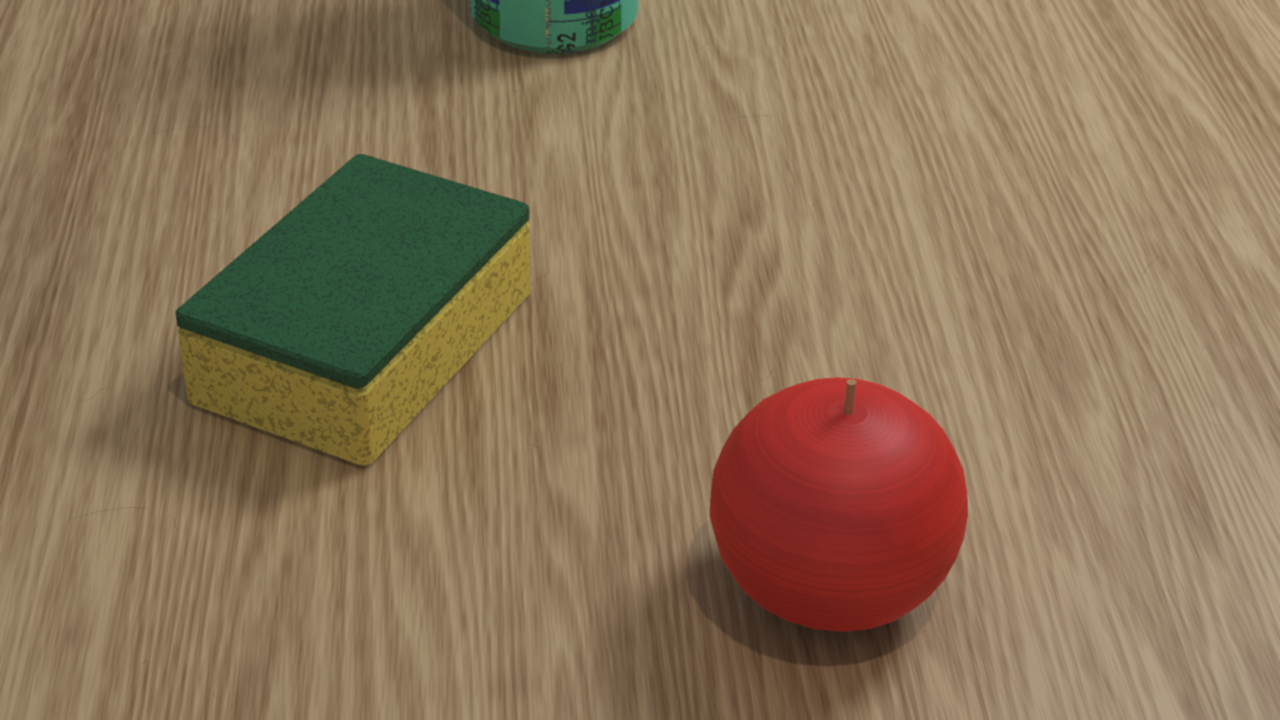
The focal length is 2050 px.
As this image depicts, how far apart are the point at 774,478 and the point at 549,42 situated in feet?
1.068

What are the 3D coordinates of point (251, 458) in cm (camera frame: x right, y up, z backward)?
(-11.8, -3.0, -62.3)

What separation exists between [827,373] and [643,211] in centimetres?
11.0

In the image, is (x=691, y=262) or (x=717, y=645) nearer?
(x=717, y=645)

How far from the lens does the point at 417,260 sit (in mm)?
643

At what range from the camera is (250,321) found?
2.021ft

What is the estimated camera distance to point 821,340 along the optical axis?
676 mm

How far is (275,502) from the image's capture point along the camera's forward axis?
60.7cm

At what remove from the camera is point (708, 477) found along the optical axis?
0.621 metres

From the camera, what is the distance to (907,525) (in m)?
0.532

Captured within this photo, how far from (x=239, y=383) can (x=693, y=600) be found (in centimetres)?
15.6

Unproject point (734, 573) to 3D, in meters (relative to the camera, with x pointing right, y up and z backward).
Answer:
(0.026, -0.058, -0.555)

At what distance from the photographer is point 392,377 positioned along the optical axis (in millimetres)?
615

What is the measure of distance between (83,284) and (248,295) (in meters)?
0.094

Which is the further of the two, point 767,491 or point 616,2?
point 616,2

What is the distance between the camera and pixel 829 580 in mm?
534

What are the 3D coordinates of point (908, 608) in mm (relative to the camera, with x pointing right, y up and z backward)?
(72, -67, -549)

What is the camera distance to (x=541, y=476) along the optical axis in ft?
2.031

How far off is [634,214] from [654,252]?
0.080 ft

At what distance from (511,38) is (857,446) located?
33.6 centimetres

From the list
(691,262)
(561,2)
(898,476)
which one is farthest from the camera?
(561,2)

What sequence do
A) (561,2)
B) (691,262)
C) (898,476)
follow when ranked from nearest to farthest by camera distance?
(898,476), (691,262), (561,2)
